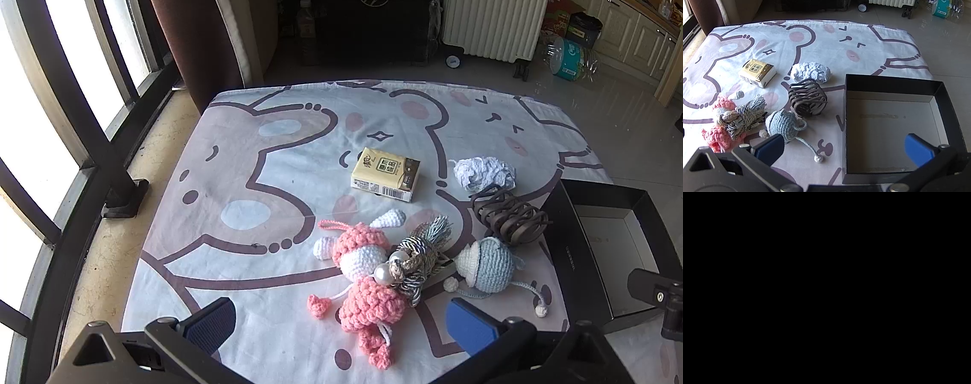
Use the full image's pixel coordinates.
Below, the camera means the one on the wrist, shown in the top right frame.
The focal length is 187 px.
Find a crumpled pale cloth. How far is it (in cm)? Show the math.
Position in the image: (810, 71)
Endpoints: (791, 71), (830, 73)
Size in pixels = √((830 - 791)² + (73 - 71)²) = 39 px
True size ≈ 8.2 cm
Distance from the camera = focal length × true size / size in pixels = 187 × 8.2 / 39 = 39.3 cm
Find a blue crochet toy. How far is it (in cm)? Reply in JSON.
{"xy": [783, 121], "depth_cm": 27.9}
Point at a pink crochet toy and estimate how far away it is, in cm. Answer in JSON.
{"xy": [719, 130], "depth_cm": 25.4}
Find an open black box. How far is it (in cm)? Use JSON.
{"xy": [895, 83], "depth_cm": 34.3}
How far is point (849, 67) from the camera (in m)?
0.440
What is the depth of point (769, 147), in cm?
10.1
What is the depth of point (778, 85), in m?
0.387
